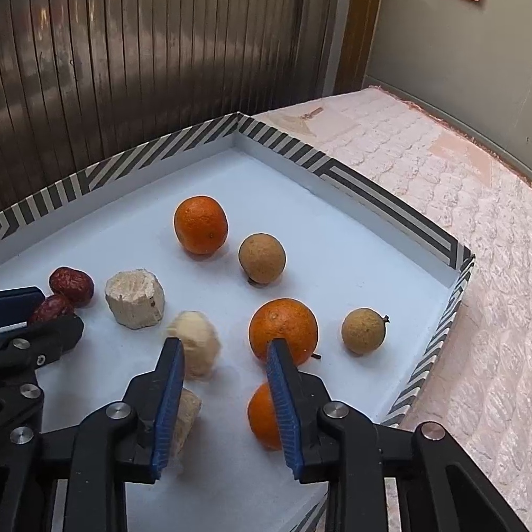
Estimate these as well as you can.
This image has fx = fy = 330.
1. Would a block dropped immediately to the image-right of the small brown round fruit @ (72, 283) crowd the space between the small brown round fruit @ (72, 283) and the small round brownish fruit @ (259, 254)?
Yes
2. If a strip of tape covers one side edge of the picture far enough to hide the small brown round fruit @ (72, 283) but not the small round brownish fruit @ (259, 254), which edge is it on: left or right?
Left
